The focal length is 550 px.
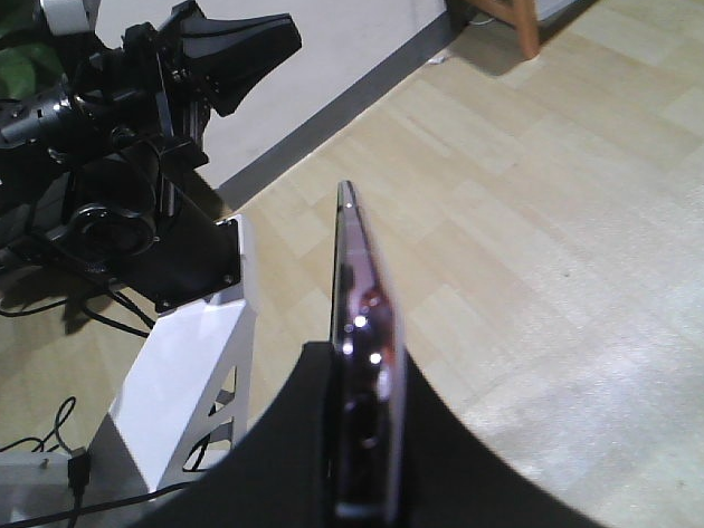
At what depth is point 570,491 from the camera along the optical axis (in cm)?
102.9

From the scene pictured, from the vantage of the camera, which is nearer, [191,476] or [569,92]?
[191,476]

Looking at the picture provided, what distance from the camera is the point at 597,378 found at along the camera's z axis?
110.1 centimetres

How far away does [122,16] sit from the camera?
1.259m

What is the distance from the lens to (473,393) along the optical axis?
1165mm

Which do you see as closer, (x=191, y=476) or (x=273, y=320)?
(x=191, y=476)

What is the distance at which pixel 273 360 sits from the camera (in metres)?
1.348

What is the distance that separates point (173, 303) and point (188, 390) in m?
0.084

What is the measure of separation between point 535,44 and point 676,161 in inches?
20.48

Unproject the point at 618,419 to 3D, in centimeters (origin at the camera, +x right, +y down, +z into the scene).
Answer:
(50.0, 29.1, 105.8)

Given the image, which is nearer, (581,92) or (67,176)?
(67,176)

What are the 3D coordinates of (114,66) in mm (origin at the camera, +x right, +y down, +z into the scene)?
(-147, -123, 342)

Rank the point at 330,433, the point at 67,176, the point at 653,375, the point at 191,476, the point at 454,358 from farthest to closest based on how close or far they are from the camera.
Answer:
the point at 454,358 → the point at 653,375 → the point at 191,476 → the point at 67,176 → the point at 330,433

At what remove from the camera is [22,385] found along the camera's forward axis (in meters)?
1.667

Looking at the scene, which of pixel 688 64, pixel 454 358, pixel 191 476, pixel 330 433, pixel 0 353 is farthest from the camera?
pixel 0 353

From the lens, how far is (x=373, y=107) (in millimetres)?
1645

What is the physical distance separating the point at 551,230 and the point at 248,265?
89.7cm

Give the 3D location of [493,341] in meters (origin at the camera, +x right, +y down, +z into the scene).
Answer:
(0.304, 0.166, 1.199)

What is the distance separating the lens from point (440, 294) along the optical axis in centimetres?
128.7

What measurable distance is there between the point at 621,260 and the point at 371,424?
1.240m

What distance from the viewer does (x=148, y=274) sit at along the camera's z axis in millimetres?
501

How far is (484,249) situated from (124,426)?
0.957 m

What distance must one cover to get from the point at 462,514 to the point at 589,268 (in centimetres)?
124.1
